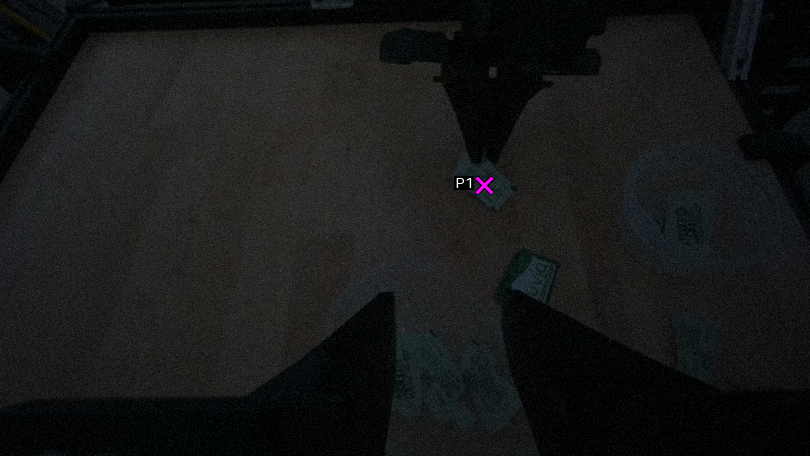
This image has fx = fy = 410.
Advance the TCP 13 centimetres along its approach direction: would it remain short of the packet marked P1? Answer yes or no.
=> yes
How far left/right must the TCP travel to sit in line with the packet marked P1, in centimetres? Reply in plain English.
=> In the left-right direction, the packet marked P1 is displaced from the claw by 5.6 centimetres right.
